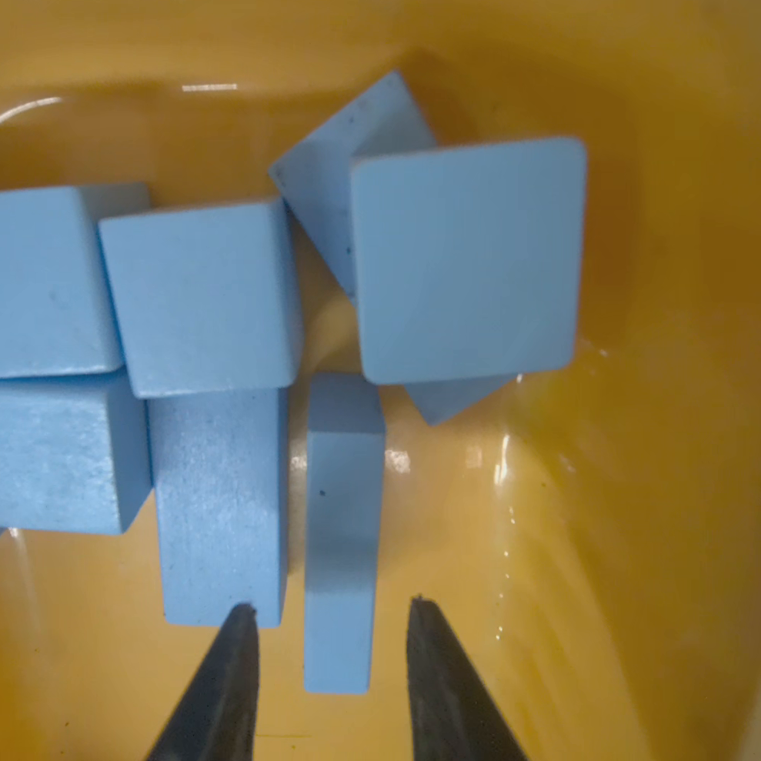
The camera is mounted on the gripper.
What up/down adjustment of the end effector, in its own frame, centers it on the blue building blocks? up by 5.2 cm
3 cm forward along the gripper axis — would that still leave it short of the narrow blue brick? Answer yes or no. no
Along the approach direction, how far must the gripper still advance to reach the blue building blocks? about 1.8 cm
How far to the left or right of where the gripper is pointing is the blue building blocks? left by 2.3 cm
